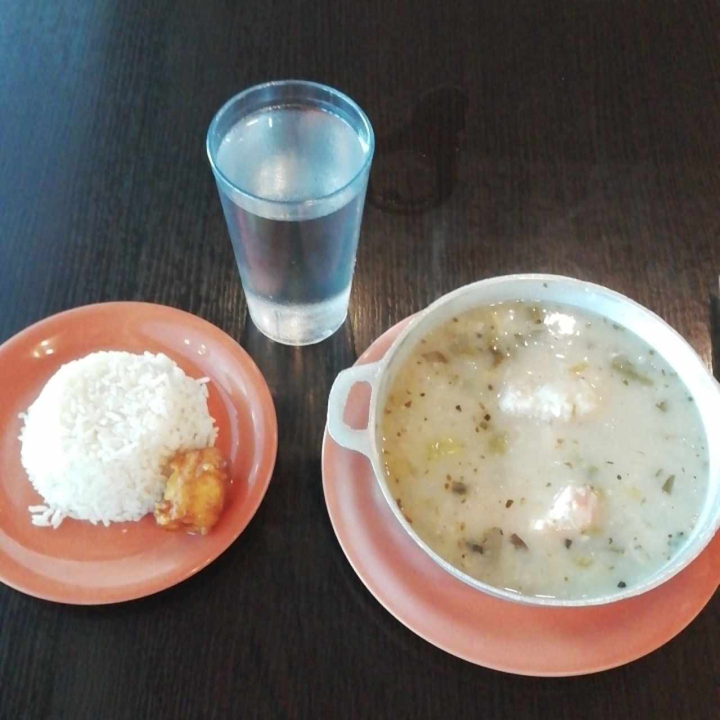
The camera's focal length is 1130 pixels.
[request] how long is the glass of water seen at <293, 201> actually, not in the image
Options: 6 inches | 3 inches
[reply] 6 inches
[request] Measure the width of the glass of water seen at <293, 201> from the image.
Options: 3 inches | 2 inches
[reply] 3 inches
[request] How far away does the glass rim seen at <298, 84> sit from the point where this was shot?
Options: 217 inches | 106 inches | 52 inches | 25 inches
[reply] 25 inches
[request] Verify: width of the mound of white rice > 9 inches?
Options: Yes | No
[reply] No
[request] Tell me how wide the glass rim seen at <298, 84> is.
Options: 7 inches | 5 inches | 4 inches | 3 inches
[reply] 4 inches
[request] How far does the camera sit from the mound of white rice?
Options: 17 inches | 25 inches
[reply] 25 inches
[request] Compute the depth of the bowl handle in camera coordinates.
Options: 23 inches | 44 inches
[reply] 23 inches
